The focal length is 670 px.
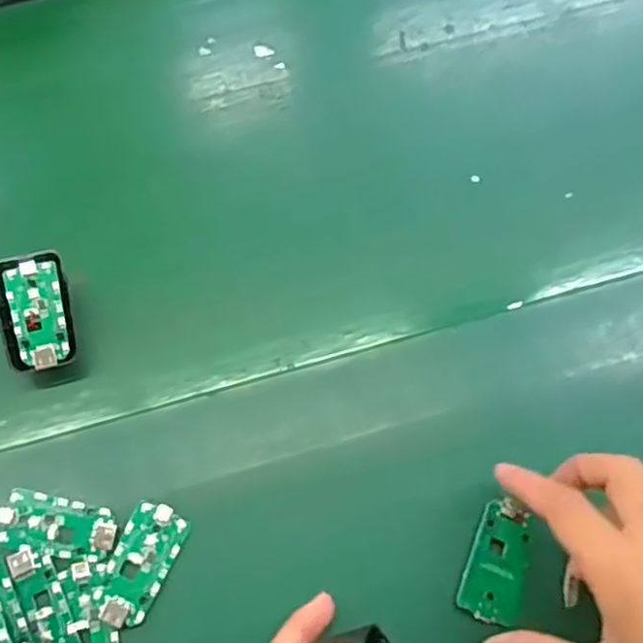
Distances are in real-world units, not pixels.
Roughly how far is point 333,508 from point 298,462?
32 mm

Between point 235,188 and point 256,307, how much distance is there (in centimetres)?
13.1

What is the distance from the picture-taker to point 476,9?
56.2 cm

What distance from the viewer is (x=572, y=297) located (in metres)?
0.446

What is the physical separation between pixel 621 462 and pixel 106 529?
263mm

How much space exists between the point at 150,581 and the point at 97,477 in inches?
2.47

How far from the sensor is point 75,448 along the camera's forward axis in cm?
36.4

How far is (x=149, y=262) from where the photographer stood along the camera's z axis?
27.14 inches

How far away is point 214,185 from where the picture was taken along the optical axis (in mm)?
704

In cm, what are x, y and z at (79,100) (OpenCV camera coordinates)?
(-23.0, -21.0, 62.1)

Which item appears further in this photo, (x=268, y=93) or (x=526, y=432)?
(x=268, y=93)

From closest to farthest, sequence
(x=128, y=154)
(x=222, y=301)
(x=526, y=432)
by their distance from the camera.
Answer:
(x=526, y=432) → (x=128, y=154) → (x=222, y=301)

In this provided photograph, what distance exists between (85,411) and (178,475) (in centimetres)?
7.1

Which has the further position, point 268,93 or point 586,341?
point 268,93

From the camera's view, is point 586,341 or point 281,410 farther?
point 586,341

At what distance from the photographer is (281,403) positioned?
1.294 ft

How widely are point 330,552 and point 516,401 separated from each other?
5.74 inches

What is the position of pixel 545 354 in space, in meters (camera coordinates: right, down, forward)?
(0.136, 0.021, 0.436)

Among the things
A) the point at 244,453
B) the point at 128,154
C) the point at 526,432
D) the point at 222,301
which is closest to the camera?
the point at 244,453

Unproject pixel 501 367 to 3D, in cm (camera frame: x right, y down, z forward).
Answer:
(10.8, 2.8, 42.7)

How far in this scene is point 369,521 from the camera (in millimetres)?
383

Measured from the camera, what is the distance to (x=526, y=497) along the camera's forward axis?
0.342 metres

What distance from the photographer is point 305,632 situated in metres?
0.325
